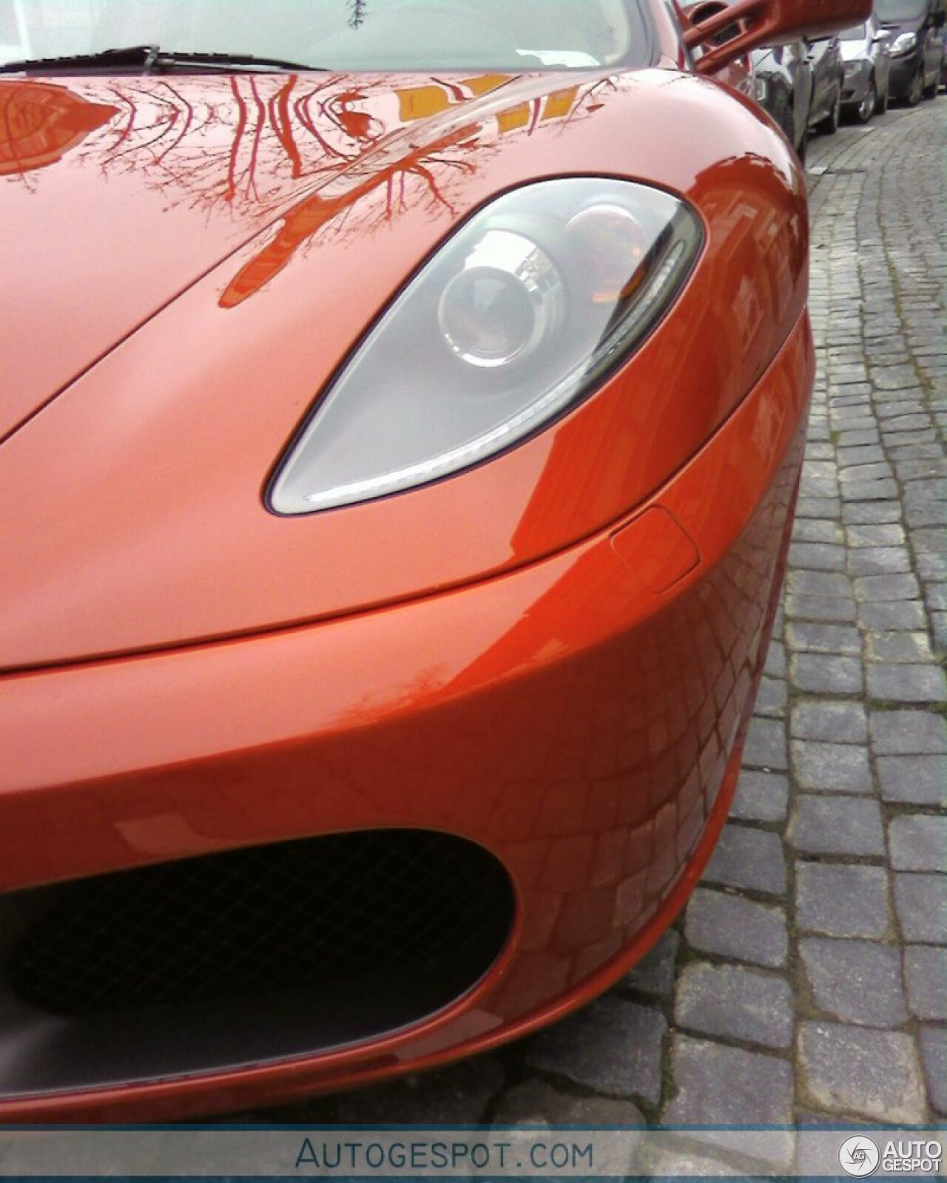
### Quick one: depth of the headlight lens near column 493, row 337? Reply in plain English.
Somewhere near 1.48 metres.

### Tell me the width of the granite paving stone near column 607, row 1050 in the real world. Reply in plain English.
That'd be about 0.10 metres.

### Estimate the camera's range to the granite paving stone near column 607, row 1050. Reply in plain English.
It's roughly 1.71 metres from the lens.

